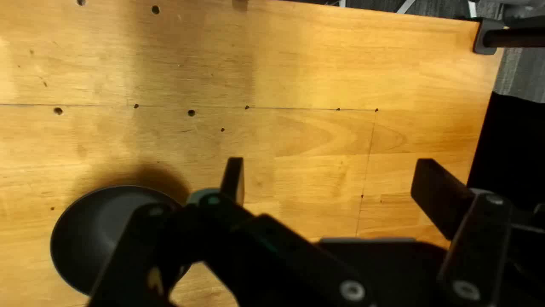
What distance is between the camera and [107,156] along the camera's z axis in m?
0.416

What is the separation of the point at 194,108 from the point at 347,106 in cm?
22.8

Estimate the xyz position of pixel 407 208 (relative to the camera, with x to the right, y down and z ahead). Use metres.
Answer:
(0.240, 0.097, 0.564)

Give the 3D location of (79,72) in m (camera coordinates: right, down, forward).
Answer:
(-0.237, -0.100, 0.381)

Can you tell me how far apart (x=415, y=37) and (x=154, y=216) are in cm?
49.4

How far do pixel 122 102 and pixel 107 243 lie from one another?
198 millimetres

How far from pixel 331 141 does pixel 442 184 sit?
359 millimetres

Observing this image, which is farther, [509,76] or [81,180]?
[509,76]

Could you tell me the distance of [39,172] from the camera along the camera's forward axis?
40.6cm

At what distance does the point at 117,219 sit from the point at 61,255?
0.243ft

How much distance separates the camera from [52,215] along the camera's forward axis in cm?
42.4

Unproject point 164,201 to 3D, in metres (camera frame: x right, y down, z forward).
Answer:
(-0.150, 0.063, 0.428)

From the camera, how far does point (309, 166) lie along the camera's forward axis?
49.3 centimetres

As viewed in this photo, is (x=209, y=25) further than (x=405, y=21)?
No

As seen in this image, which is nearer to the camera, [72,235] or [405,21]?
[72,235]

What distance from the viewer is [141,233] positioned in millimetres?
95

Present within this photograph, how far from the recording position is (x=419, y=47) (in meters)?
0.483

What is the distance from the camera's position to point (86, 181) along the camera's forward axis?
420mm

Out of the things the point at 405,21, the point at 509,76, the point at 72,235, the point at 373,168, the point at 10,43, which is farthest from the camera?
the point at 509,76

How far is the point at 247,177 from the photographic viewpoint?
472 millimetres

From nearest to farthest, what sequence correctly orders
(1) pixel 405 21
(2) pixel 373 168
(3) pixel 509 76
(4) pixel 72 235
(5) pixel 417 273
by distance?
(5) pixel 417 273 < (4) pixel 72 235 < (1) pixel 405 21 < (2) pixel 373 168 < (3) pixel 509 76

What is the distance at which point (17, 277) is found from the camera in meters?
0.432

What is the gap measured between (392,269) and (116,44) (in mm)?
408
